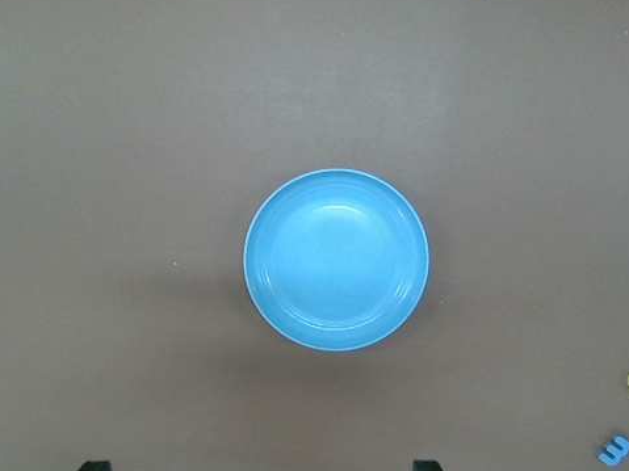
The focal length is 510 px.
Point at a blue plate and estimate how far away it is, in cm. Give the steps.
Position in the image: (336, 247)
Edge pixels: (271, 324), (401, 194)
Size in the image = sqrt((401 - 271)**2 + (324 - 194)**2) = 184 px
Real size ~ 19.7 cm
Distance from the camera = focal length * real size / size in the image = 510 * 19.7 / 184 = 54.6 cm
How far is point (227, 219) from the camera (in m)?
0.564
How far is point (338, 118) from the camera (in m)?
0.539
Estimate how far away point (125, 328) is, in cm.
59.3
